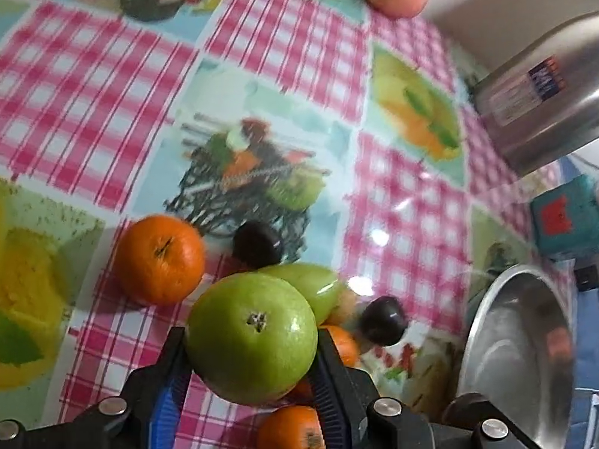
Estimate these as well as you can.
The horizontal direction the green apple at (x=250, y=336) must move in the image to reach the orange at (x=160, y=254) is left.
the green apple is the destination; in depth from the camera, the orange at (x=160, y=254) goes closer
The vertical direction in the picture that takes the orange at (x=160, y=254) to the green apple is down.
